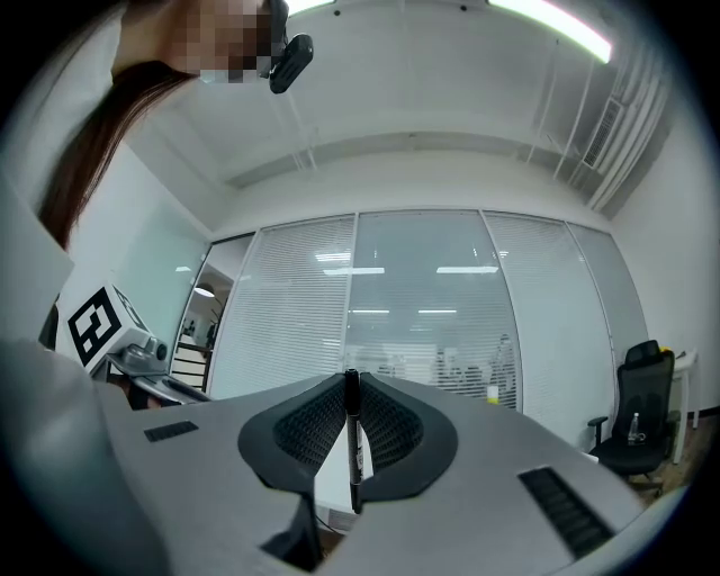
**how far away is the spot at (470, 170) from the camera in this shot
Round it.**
around 144 cm

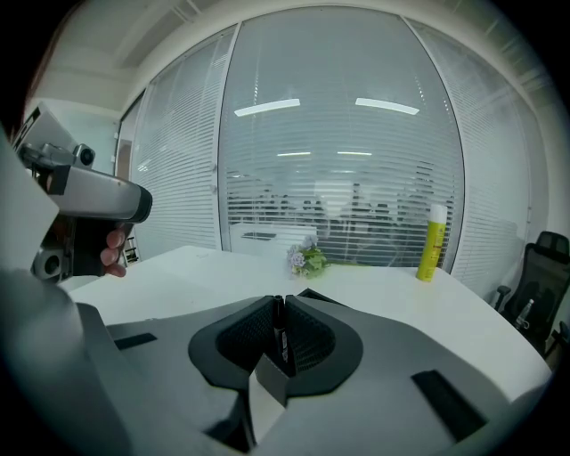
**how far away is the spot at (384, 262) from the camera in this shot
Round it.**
around 43 cm

